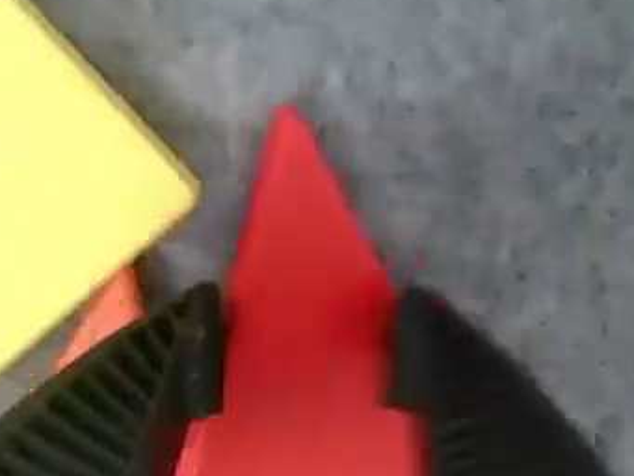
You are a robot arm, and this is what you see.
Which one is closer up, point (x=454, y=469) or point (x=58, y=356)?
point (x=454, y=469)
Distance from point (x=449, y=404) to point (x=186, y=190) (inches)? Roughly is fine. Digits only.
2
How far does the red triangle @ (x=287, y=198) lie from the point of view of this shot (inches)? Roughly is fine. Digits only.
5
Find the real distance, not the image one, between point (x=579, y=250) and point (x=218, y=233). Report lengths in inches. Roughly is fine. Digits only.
2
